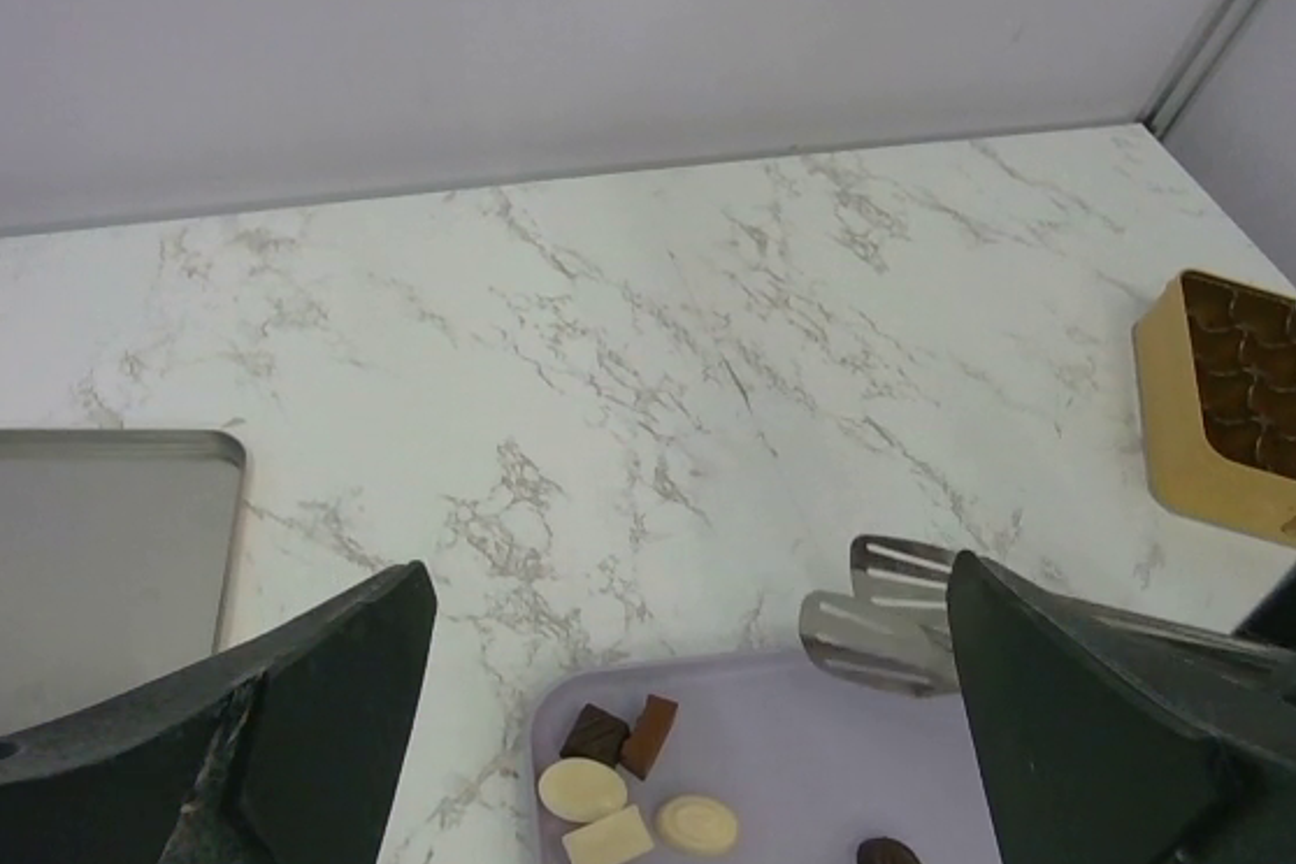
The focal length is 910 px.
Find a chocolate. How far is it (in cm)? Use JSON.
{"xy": [707, 828], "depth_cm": 41.6}
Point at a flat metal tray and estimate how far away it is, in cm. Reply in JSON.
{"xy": [68, 572], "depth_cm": 44.1}
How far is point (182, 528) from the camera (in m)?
0.465
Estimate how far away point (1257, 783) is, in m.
0.068
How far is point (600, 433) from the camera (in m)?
0.545
